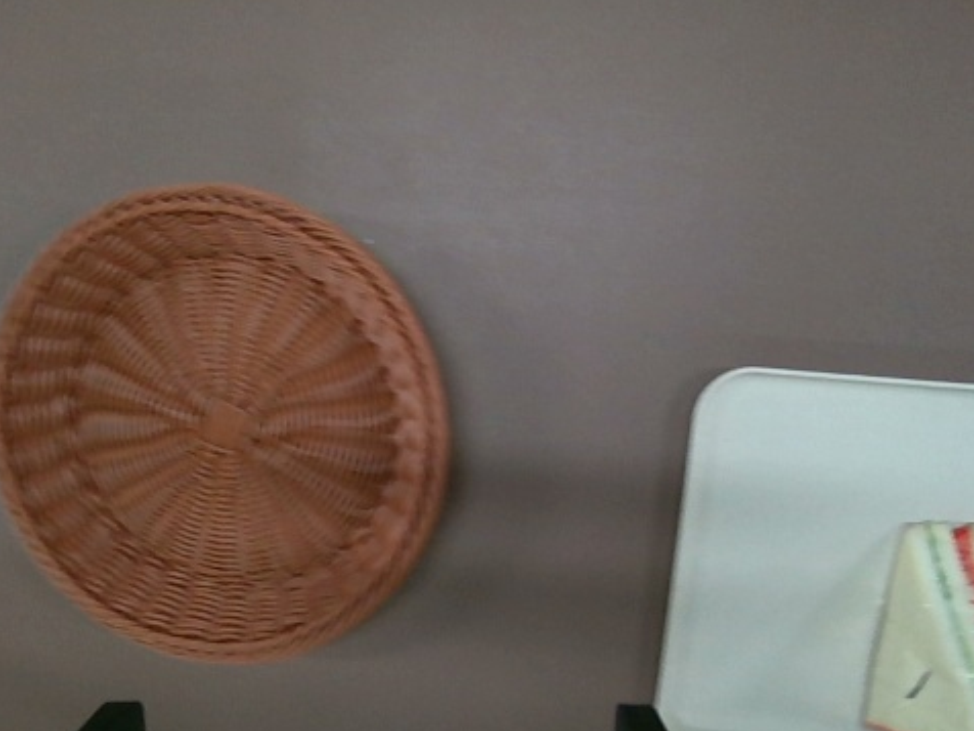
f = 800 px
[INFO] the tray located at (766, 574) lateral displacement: right by 22 cm
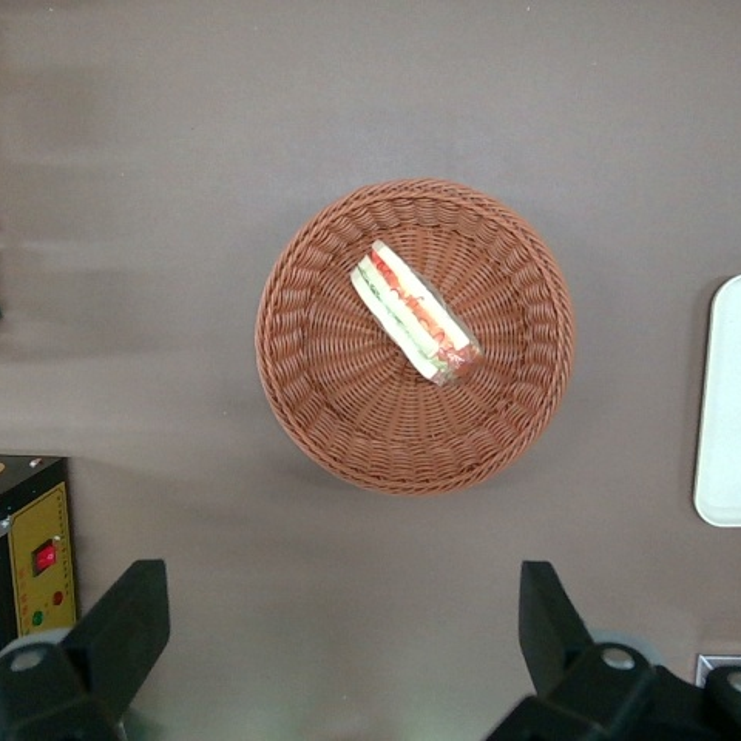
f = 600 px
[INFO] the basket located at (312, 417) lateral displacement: left by 6 cm
